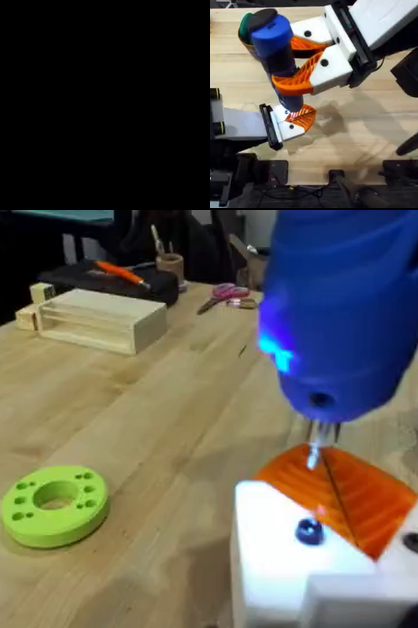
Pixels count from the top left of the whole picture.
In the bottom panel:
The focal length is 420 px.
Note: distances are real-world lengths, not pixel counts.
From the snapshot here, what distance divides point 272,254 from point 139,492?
0.333 m

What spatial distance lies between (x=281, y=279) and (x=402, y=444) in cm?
44.2

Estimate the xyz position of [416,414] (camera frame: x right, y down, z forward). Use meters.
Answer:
(0.267, -0.005, 0.541)

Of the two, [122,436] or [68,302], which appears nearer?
[122,436]

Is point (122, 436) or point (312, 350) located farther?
point (122, 436)

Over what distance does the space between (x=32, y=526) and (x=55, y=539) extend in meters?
0.022

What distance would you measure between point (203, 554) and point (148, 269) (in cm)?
66.1

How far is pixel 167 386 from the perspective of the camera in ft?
1.919

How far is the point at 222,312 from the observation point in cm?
84.8

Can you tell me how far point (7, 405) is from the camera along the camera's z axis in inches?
20.96

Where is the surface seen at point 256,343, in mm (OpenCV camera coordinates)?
(80, -128, 721)

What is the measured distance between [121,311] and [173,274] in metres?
0.223

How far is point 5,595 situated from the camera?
1.019 ft

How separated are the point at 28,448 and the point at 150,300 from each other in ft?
1.373

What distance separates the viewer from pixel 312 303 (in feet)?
0.317

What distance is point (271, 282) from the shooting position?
0.340 ft

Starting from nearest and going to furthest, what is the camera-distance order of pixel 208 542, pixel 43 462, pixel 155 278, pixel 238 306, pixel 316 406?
1. pixel 316 406
2. pixel 208 542
3. pixel 43 462
4. pixel 155 278
5. pixel 238 306

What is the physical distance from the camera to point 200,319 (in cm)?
81.2

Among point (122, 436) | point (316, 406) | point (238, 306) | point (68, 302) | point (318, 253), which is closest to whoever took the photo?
point (318, 253)

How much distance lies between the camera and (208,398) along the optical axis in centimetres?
56.0

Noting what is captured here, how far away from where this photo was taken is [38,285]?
2.501 feet

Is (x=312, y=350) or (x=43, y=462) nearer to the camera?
(x=312, y=350)

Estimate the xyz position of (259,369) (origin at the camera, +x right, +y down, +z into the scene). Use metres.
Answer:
(0.077, -0.075, 0.639)
